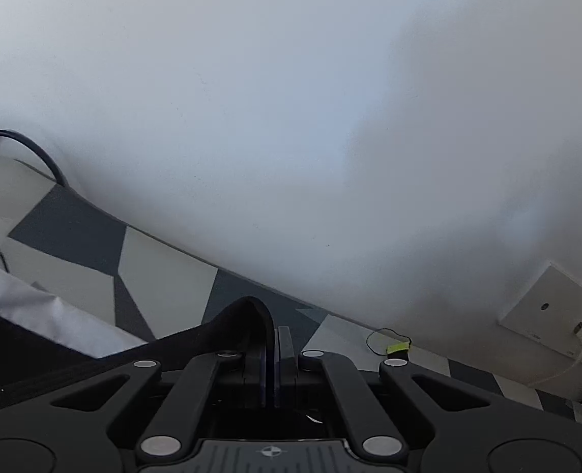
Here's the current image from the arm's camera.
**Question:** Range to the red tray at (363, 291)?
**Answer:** not in view

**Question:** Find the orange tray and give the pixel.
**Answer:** not visible

